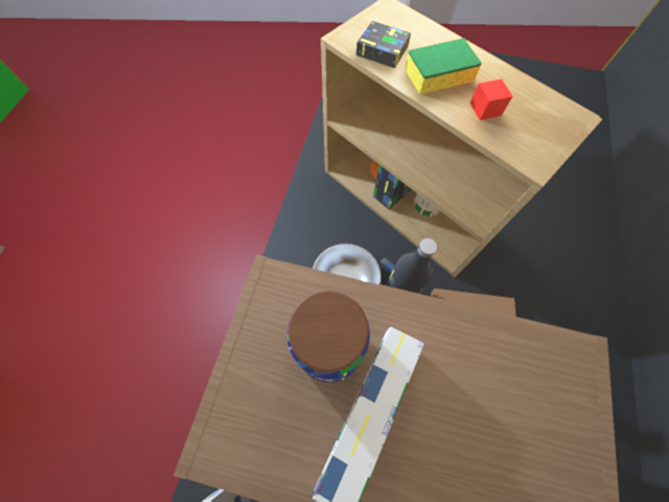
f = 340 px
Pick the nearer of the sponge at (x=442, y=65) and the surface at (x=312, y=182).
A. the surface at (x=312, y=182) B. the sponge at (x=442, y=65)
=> B. the sponge at (x=442, y=65)
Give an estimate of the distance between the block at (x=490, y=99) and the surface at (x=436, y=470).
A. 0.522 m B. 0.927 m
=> A. 0.522 m
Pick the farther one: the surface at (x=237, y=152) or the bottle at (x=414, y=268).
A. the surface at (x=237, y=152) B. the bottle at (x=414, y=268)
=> A. the surface at (x=237, y=152)
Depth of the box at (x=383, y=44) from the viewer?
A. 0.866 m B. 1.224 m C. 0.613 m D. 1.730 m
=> C. 0.613 m
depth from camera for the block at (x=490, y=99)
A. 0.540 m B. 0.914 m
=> A. 0.540 m
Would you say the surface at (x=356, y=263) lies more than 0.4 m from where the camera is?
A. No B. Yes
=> B. Yes
